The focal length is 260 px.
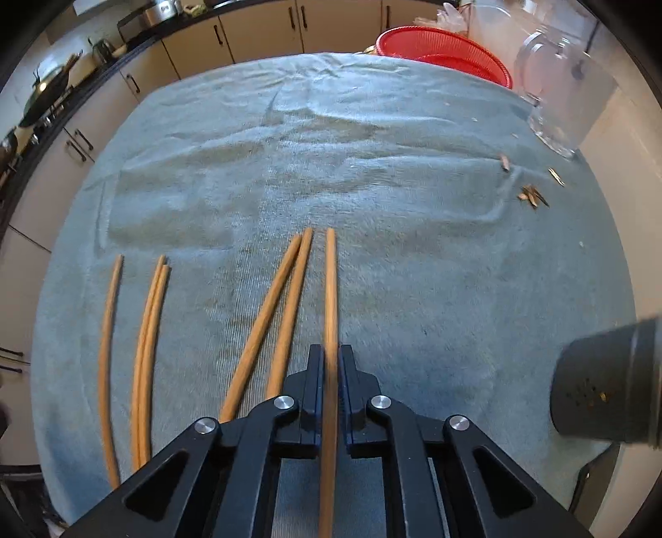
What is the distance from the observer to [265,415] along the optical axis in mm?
72

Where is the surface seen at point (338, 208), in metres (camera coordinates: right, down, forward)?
(0.008, -0.050, 0.158)

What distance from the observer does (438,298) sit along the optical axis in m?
0.136

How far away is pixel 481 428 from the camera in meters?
0.110

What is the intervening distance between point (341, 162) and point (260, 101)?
5.39 inches

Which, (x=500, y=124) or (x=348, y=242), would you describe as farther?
(x=500, y=124)

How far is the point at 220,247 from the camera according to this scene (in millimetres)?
154

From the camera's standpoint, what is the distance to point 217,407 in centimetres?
12.4

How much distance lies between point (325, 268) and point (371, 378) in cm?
7.0

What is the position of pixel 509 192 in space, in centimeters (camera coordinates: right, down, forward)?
(15.0, -7.7, 15.6)

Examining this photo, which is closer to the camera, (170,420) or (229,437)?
(229,437)

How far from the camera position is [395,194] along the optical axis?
0.159m

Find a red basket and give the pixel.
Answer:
[443, 54]

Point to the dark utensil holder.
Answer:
[608, 385]

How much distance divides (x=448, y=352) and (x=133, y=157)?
355 mm

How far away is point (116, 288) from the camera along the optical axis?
0.497 feet

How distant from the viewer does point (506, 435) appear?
0.106 m

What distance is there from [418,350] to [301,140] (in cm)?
17.6

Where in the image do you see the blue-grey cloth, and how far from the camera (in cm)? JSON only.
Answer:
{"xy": [372, 199], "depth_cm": 15.8}

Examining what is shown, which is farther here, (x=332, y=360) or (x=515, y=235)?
(x=515, y=235)

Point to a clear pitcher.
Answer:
(559, 95)
